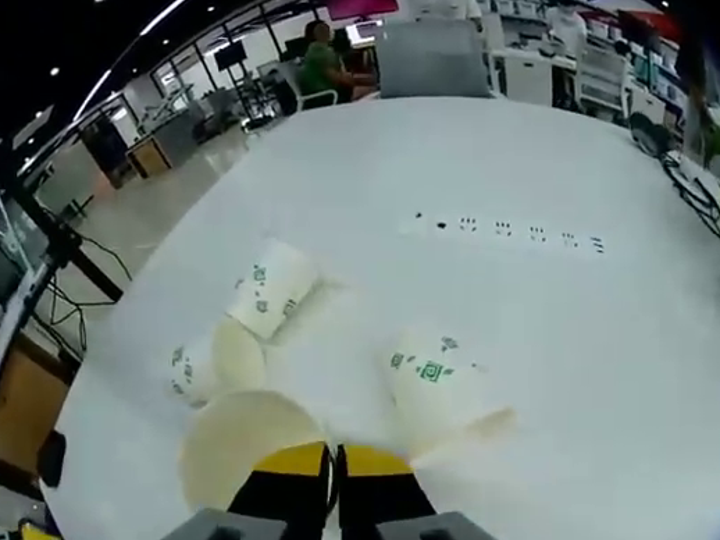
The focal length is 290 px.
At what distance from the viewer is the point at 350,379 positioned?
0.228 m

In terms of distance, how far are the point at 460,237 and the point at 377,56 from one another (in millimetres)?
1105

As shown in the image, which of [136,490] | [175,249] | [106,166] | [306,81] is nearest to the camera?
[136,490]

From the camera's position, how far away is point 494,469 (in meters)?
0.154

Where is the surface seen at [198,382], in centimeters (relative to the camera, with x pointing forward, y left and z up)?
(19.3, 12.8, -8.8)

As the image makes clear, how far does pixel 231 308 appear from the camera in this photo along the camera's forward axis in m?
0.235

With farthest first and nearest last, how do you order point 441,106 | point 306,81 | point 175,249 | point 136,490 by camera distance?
1. point 306,81
2. point 441,106
3. point 175,249
4. point 136,490

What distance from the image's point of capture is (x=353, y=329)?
10.30 inches

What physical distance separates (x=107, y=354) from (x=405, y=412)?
44.1cm

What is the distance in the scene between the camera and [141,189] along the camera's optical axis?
3357mm

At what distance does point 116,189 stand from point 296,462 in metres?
6.528

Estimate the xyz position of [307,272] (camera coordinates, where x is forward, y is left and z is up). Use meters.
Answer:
(0.269, 0.049, -0.002)

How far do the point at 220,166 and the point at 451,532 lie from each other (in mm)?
3333

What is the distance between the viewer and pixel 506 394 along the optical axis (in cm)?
19.1

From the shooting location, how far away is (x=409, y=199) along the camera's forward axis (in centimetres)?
38.1

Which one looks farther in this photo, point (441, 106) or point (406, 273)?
point (441, 106)

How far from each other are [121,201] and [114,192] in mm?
1323

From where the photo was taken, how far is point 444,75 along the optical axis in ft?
3.238

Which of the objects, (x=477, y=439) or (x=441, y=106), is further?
(x=441, y=106)

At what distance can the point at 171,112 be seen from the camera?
3265 mm

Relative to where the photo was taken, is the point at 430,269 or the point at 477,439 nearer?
the point at 477,439

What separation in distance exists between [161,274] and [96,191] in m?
5.906

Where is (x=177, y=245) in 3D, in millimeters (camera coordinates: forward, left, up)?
(456, 331, 52)
